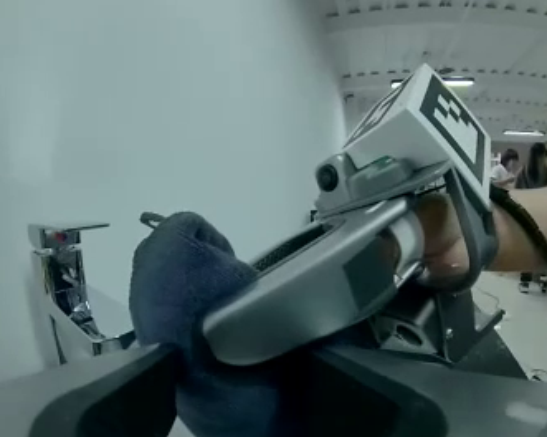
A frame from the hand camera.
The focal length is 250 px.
Quick one: the cloth at (x=192, y=302) or pixel (x=461, y=275), which is farther out from the camera?
[A] the cloth at (x=192, y=302)
[B] pixel (x=461, y=275)
B
Compute the depth of pixel (x=35, y=313) in camera coordinates.
[A] 18 centimetres
[B] 11 centimetres
[C] 31 centimetres
[D] 54 centimetres
A
Please tell me whether pixel (x=395, y=45) or pixel (x=214, y=368) is farther from the camera.
[A] pixel (x=395, y=45)
[B] pixel (x=214, y=368)
A
Checking: how far is the cloth at (x=192, y=302) from pixel (x=35, y=313)?
[A] 187 centimetres
[B] 26 centimetres
[C] 50 centimetres
[D] 97 centimetres
B
Need depth of pixel (x=232, y=401) from the camera.
[A] 8 centimetres
[B] 17 centimetres
[C] 36 centimetres
[D] 4 centimetres
A
Between pixel (x=232, y=401) and pixel (x=461, y=275), what's the distance?
[A] 25 centimetres
[B] 12 centimetres
[C] 18 centimetres
B
distance pixel (x=214, y=368) and pixel (x=313, y=81)
[A] 183 centimetres
[B] 275 centimetres
A
What distance is pixel (x=313, y=81) from the camera at?
[A] 160 centimetres
[B] 280 centimetres
A
